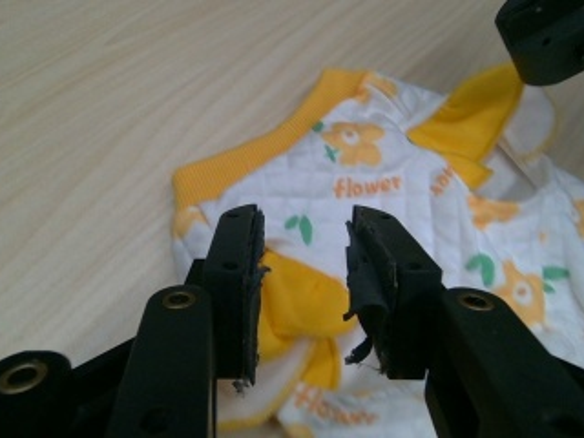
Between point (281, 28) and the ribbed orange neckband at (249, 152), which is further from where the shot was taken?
point (281, 28)

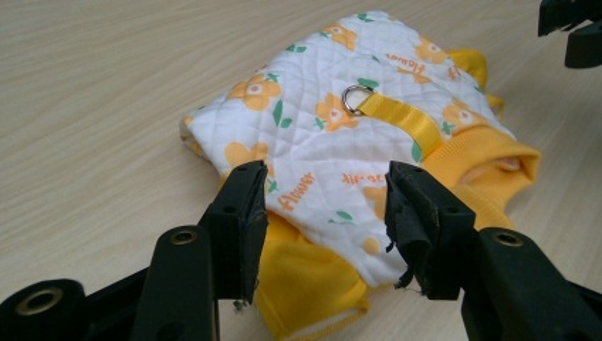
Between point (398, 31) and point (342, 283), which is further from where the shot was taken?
point (398, 31)

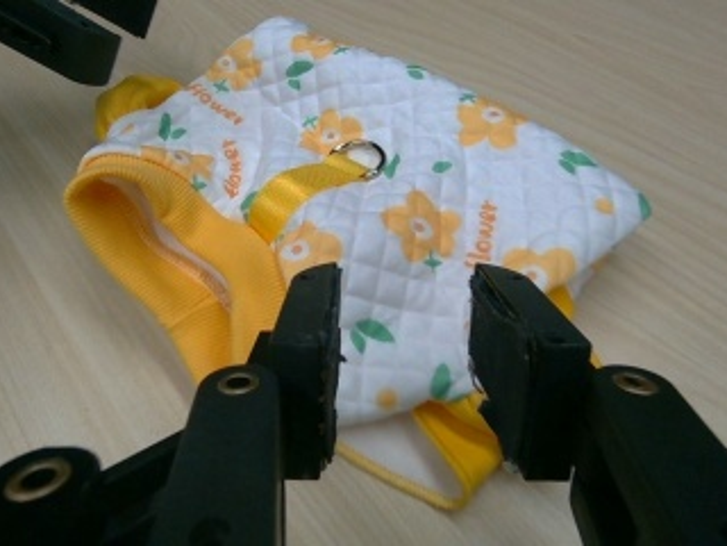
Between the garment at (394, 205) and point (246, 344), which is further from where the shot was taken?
the garment at (394, 205)

